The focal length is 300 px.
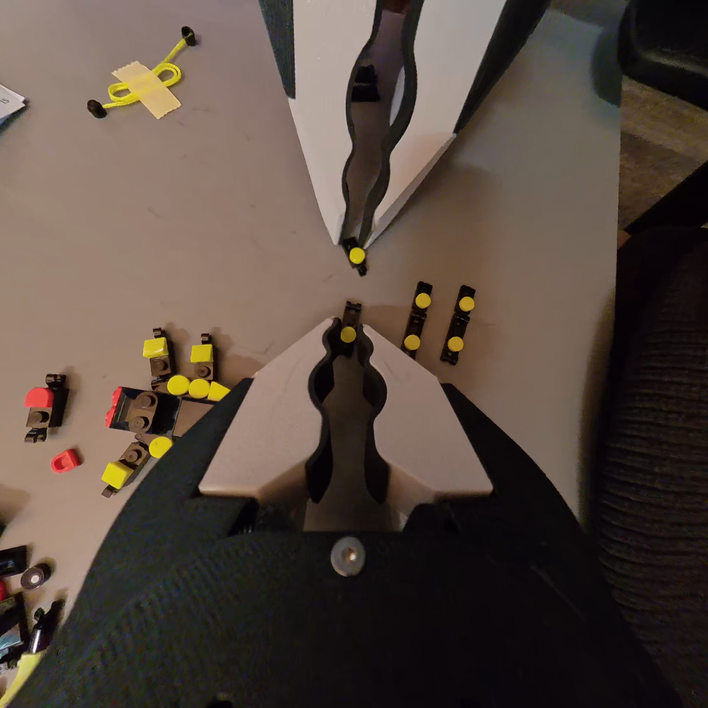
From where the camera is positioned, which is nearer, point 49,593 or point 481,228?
point 49,593

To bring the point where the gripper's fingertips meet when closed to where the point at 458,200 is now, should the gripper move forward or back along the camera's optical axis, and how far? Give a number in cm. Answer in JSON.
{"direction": "forward", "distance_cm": 3.0}

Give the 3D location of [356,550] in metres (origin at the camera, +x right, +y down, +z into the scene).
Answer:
(0.000, 0.034, 0.052)

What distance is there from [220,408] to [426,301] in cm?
11.5

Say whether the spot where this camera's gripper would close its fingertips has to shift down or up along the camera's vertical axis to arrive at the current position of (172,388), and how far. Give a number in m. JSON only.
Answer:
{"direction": "down", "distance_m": 0.028}

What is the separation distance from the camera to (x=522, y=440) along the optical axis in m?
0.16

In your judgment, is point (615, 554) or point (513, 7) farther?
point (615, 554)

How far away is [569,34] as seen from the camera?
0.23m

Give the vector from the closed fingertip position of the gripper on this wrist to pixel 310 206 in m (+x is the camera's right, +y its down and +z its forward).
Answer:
(-0.024, -0.067, 0.012)

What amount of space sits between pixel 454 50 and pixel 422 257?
86mm

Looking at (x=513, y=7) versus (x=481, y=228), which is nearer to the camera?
(x=513, y=7)

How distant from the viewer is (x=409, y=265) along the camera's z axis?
6.64 inches

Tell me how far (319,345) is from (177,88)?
6.80 inches

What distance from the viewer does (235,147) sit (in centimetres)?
16.3

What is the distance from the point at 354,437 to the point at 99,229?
15.9 cm

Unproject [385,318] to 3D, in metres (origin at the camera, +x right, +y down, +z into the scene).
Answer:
(0.017, -0.019, 0.160)

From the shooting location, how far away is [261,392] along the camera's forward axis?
91mm

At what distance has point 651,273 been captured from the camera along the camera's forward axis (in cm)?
19.9

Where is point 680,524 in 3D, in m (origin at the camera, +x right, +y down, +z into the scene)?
(0.135, 0.071, 0.123)

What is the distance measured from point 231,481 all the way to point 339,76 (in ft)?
0.42

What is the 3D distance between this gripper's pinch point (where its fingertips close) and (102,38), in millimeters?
207

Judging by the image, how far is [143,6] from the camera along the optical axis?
16.8 centimetres

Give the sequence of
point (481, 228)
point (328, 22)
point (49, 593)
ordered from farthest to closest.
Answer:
point (481, 228) → point (49, 593) → point (328, 22)

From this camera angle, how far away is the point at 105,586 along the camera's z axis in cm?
5.0

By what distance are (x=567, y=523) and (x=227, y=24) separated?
282 mm

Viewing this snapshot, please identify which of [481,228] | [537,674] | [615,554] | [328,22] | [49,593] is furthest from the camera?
[481,228]

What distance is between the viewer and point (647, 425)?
0.14m
